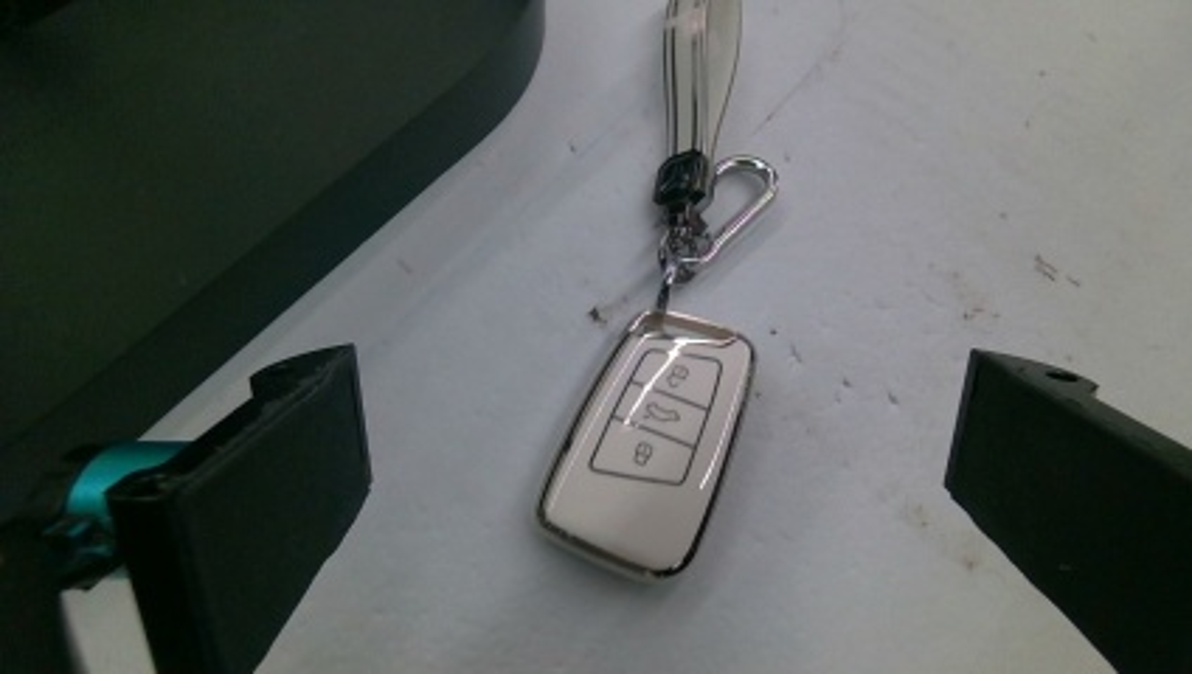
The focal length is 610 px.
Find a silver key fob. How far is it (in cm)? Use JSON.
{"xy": [633, 478], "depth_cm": 14.6}
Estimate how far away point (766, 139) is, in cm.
20.3
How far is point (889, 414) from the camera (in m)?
0.173
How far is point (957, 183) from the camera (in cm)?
20.3
